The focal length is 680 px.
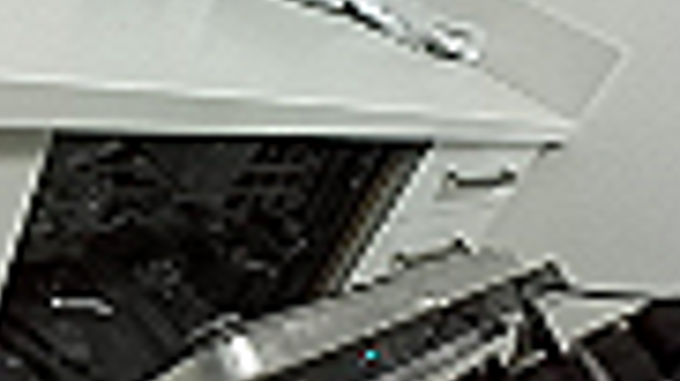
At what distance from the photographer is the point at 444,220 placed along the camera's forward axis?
125.2 cm

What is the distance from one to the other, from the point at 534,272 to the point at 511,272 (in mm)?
40

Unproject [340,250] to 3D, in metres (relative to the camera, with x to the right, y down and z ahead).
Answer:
(-0.003, 0.093, 1.076)

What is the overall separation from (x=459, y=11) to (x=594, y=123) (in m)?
0.36

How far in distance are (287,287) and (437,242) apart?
1.061 feet

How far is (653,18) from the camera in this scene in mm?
1320

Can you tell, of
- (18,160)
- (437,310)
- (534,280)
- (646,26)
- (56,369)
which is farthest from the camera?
(646,26)

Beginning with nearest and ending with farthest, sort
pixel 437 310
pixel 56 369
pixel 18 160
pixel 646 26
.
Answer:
pixel 18 160 → pixel 437 310 → pixel 56 369 → pixel 646 26

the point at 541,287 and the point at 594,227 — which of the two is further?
the point at 594,227

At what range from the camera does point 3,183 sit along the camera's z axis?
48.4 cm

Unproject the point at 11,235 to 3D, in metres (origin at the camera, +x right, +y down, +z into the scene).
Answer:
(-0.269, 0.037, 0.525)

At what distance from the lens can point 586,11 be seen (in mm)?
1381

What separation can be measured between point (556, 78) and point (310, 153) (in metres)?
0.62

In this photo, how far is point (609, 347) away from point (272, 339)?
0.36 meters

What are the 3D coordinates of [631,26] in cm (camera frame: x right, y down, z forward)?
(53.0, -30.6, 134.0)

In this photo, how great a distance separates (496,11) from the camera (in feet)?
4.81

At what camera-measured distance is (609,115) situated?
1.37 m

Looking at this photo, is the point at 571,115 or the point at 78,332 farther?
the point at 571,115

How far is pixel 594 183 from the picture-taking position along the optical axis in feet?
4.56

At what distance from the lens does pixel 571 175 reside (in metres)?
1.41

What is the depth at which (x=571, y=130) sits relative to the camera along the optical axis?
138.7 cm

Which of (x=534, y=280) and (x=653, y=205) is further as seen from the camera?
(x=653, y=205)

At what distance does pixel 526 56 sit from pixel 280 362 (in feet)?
3.68
